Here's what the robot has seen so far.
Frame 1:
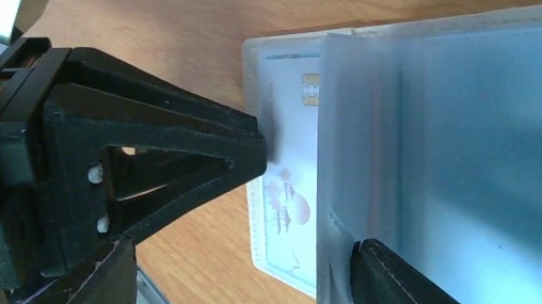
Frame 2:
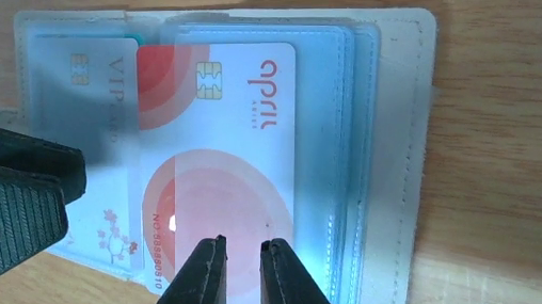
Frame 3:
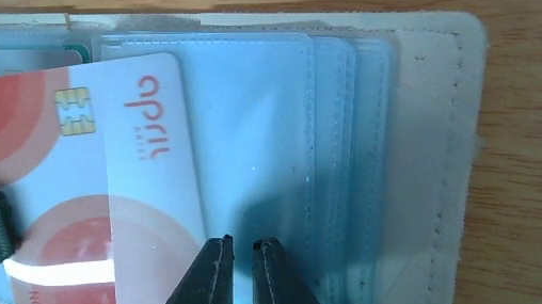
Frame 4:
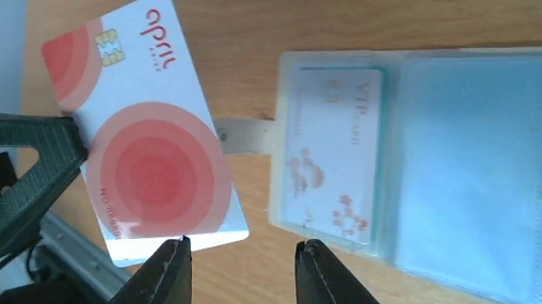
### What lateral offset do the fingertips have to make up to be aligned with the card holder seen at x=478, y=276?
I'd say 3.7in right.

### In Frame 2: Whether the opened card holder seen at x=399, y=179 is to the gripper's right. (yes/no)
yes

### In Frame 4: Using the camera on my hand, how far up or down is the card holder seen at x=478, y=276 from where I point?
Should be 2.4in down.

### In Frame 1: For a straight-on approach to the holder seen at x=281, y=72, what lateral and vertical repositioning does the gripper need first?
0.6in right and 0.5in up.

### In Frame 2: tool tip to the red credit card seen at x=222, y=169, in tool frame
Move the gripper 0.2in left, 0.0in up and 1.4in forward.

